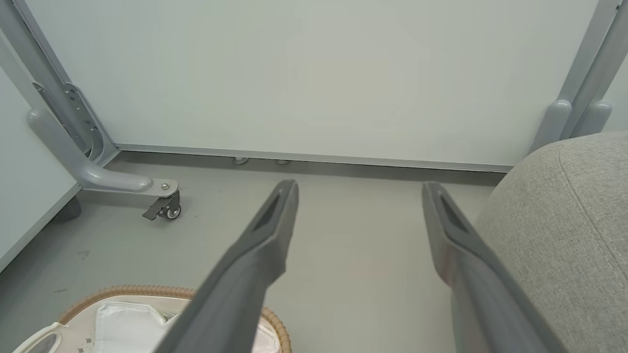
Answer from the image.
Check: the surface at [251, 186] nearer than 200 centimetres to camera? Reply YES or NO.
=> YES
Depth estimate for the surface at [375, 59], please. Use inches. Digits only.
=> 20.2
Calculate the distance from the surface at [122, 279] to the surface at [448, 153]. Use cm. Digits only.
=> 66.5
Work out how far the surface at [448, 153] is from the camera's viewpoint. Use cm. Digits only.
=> 61.3
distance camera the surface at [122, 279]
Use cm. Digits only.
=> 60.9
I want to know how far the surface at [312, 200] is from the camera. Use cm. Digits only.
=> 69.8
